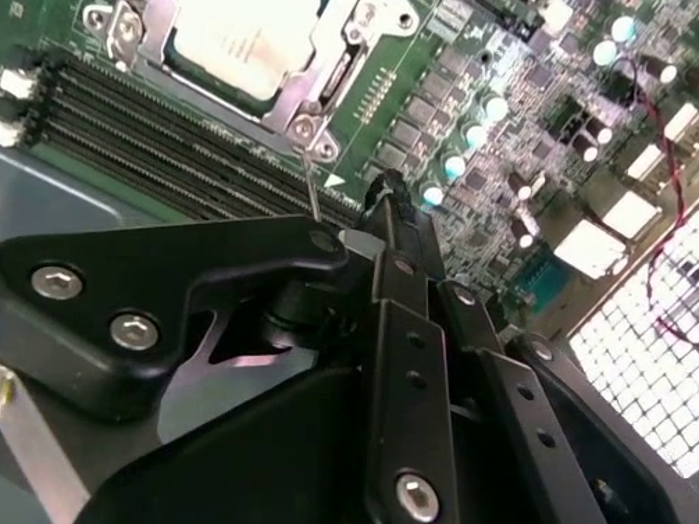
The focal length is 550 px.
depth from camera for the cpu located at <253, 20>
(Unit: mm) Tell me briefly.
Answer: Seen from the camera, the cpu located at <253, 20> lies at a depth of 189 mm.
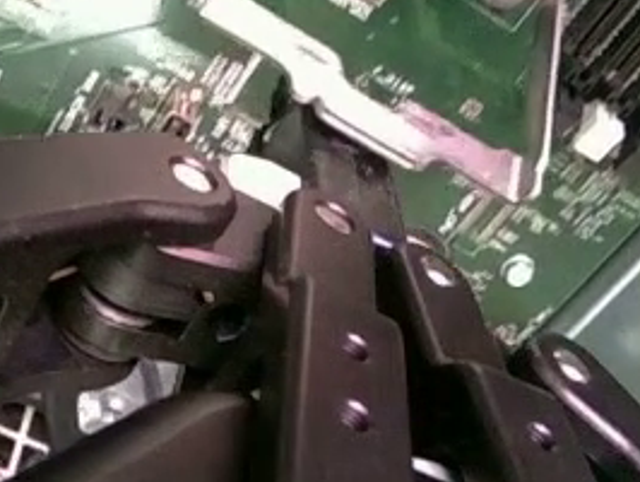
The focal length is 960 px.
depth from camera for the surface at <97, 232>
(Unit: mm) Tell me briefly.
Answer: Seen from the camera, the surface at <97, 232> lies at a depth of 104 mm.
